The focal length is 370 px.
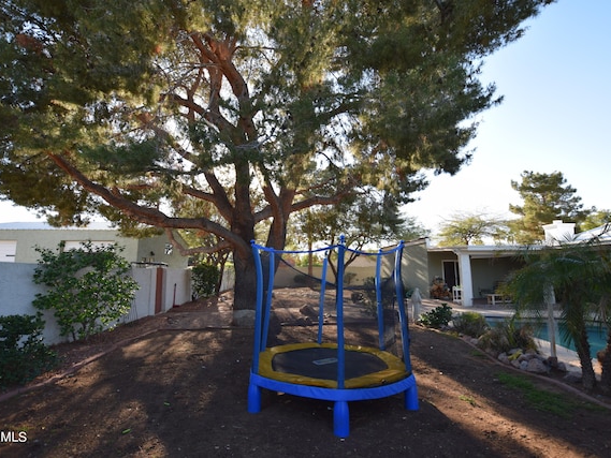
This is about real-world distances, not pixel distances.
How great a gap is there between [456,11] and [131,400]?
7.59 metres

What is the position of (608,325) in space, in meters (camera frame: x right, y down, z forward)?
(3.66, 1.17, 4.62)

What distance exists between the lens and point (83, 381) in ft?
15.0

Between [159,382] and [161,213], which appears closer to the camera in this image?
[159,382]

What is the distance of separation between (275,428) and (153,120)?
5.33 m

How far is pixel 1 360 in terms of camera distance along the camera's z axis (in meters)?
4.19

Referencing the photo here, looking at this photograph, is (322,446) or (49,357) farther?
(49,357)

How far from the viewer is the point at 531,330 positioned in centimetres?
557

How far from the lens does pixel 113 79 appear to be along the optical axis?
5436 millimetres

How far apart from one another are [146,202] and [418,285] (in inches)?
590

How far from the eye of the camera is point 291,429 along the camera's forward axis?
3.38 meters

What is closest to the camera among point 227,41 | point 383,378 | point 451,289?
point 383,378

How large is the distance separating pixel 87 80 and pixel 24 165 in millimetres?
3072

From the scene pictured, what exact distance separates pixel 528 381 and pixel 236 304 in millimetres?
5557

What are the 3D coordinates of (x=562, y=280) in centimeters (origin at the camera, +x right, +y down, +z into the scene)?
(306, 62, 454)

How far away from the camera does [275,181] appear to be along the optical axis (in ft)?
21.4

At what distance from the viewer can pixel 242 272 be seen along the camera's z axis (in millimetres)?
8315

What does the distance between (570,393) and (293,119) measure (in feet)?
17.3

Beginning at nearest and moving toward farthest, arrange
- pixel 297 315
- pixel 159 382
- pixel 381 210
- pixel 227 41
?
pixel 159 382
pixel 297 315
pixel 227 41
pixel 381 210

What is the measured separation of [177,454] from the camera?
2903 mm

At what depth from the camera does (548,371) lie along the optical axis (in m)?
5.59

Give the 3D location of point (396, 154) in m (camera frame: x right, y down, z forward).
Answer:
(1.63, -1.33, 6.70)

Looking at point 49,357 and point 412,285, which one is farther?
point 412,285
